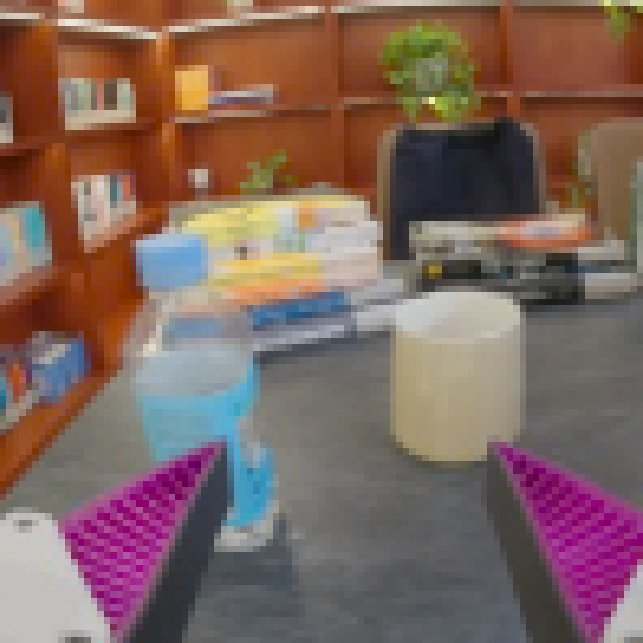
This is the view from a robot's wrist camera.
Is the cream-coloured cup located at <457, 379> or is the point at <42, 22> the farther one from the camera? It would be the point at <42, 22>.
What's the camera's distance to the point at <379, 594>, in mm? The depth is 249mm.
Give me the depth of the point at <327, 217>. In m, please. I'd estimate 0.58m.
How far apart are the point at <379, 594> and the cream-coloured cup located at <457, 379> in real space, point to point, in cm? approx 13cm
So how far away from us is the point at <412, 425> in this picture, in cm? 35cm, roughly.
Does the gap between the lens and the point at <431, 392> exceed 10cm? yes
